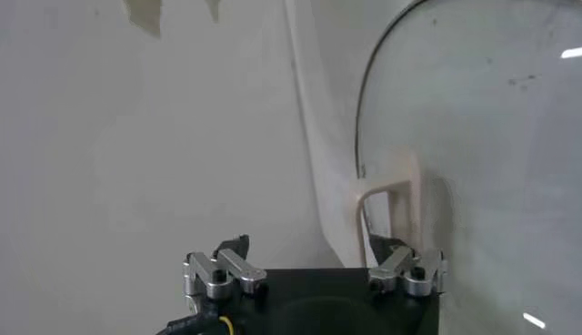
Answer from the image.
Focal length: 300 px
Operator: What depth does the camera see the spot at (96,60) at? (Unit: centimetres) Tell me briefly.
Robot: The camera is 51cm from the spot at (96,60).
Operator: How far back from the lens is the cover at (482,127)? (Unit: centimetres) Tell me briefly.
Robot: I'd estimate 16cm.
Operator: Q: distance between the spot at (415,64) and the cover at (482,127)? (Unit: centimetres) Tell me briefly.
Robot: Around 7cm.
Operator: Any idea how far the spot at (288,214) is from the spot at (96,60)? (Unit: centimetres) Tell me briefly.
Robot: ~45cm
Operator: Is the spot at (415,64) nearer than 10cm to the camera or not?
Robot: nope
